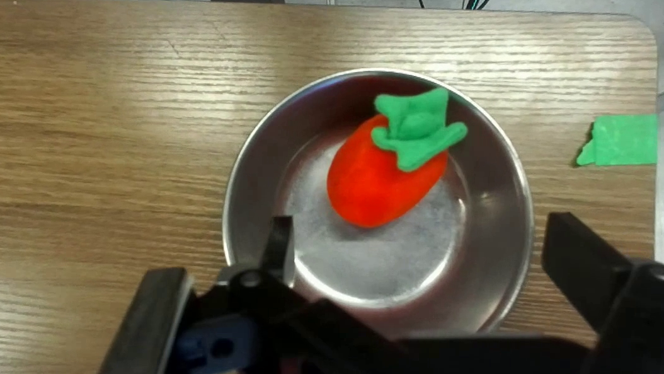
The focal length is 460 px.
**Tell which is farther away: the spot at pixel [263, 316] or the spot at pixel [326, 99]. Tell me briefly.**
Probably the spot at pixel [326, 99].

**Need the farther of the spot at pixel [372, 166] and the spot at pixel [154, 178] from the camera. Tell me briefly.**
It's the spot at pixel [154, 178].

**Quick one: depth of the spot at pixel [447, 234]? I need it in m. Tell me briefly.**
Close to 0.225m.

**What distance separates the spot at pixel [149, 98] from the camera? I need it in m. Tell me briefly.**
Approximately 0.240m.

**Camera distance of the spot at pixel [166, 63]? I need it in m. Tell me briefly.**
0.240m.

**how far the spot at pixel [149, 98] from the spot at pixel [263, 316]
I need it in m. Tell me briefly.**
Looks like 0.175m.

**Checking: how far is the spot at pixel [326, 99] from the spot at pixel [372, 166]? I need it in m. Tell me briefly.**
I get 0.038m.

